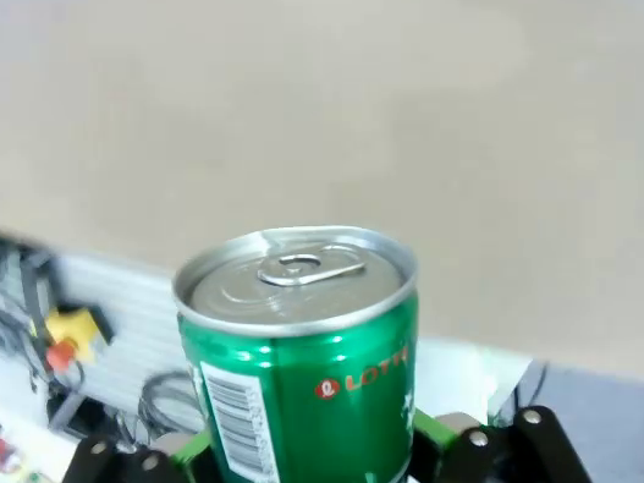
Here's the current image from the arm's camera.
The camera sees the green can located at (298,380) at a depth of 76 millimetres.
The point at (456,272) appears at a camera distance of 288 millimetres.
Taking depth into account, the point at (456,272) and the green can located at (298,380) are 232 millimetres apart.
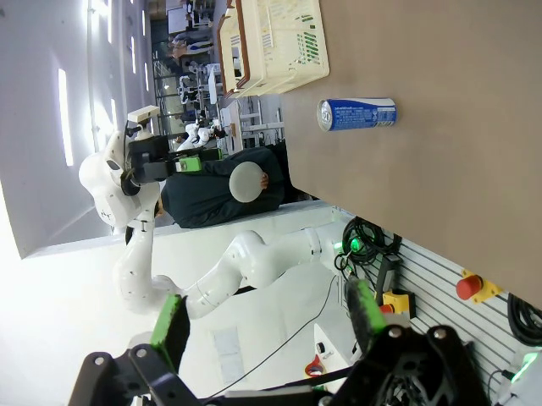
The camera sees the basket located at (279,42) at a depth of 621 millimetres.
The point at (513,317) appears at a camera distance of 372 millimetres.
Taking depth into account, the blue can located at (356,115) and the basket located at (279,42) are 299 millimetres apart.
